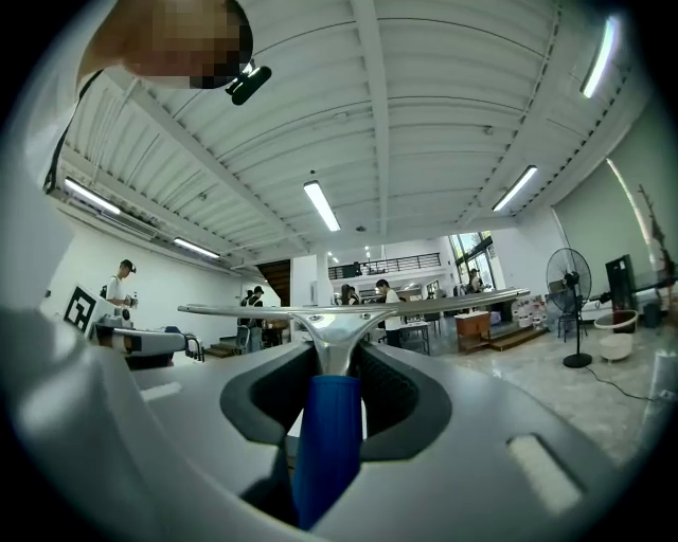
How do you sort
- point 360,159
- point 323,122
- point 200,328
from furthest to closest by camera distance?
1. point 200,328
2. point 360,159
3. point 323,122

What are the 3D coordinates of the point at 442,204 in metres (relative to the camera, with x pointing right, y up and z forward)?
(1.990, 1.218, 2.706)

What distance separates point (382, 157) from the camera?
1.57 m

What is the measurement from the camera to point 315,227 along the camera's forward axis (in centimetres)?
333.9

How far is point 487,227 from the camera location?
118.03 inches

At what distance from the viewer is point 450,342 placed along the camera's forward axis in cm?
290.2

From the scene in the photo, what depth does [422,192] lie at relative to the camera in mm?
2378

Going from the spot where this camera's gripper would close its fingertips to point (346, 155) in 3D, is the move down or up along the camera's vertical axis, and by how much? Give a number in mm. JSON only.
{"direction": "up", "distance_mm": 1405}

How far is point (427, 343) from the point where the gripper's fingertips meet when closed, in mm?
3261

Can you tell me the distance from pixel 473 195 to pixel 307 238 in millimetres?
3678

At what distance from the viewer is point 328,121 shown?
127.0 cm

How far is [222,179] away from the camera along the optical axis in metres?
1.63

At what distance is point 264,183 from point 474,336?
4677 millimetres

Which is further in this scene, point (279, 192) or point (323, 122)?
point (279, 192)

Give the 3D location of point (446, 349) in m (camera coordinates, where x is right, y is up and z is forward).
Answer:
(2.215, -1.722, 2.768)

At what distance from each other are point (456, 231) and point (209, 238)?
5797 millimetres

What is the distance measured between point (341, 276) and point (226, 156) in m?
4.56

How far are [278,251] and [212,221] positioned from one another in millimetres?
1851

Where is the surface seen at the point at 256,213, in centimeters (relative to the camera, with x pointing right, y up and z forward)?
(-137.4, 89.4, 241.1)

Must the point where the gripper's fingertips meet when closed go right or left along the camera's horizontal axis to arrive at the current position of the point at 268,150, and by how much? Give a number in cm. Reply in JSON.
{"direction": "left", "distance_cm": 81.6}

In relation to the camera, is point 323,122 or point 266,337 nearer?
point 323,122

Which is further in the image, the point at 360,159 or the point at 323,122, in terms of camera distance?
the point at 360,159

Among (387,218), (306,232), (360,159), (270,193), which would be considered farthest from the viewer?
(306,232)

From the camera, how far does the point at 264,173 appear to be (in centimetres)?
182.8

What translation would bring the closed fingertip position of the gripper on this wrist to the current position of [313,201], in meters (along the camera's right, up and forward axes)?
(-0.351, 0.925, 1.919)

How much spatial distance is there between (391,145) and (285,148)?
122.5 cm

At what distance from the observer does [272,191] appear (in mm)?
2186
